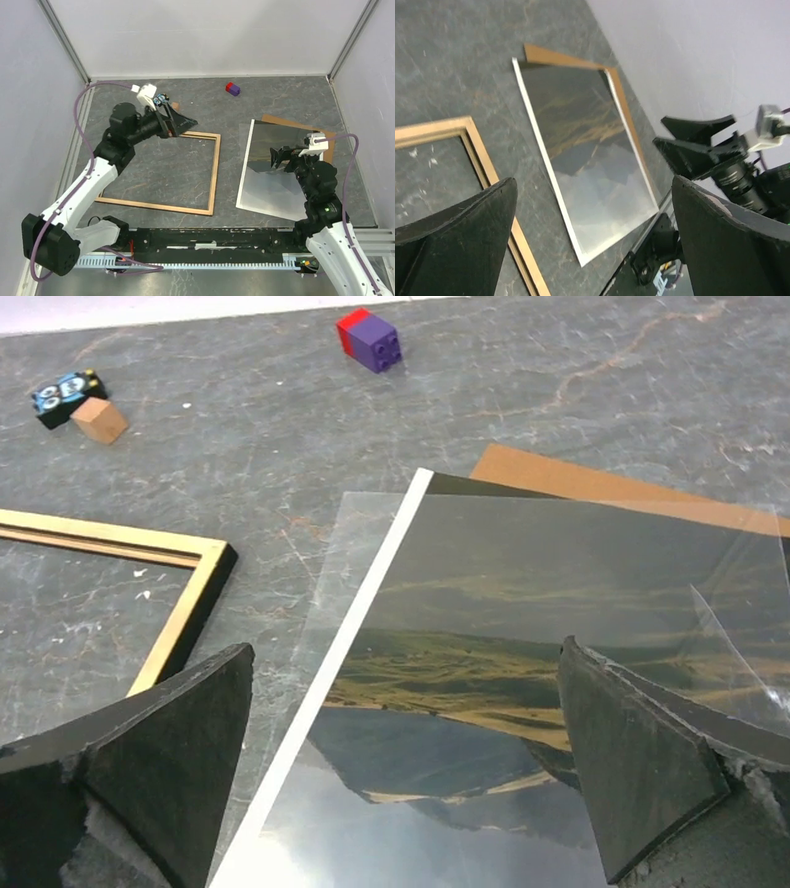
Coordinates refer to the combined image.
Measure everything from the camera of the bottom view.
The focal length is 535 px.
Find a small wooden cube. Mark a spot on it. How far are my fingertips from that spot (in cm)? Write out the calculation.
Where the fingertips would meet: at (403, 653), depth ≈ 15.0 cm
Small wooden cube: at (100, 419), depth ≈ 50.8 cm
Ahead = object depth − fingertip depth = 50.8 − 15.0 = 35.8 cm
Right of the fingertips ≈ -29.5 cm
Down from the fingertips ≈ -18.4 cm
Distance = √(ahead² + right² + down²) = √(35.8² + (-29.5)² + (-18.4)²) = 49.9 cm
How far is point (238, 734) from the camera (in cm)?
13.6
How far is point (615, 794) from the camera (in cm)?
10.7
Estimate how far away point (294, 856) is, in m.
0.294
